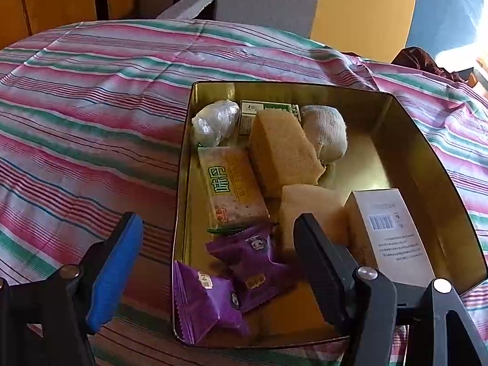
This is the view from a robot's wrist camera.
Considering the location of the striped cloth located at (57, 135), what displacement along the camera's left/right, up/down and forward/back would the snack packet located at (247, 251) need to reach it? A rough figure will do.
Left 229 mm, up 86 mm, forward 133 mm.
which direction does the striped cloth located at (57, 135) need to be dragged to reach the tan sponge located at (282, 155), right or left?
Right.
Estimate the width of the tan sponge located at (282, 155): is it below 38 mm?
No.
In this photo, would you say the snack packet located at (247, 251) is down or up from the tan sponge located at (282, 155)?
Down.
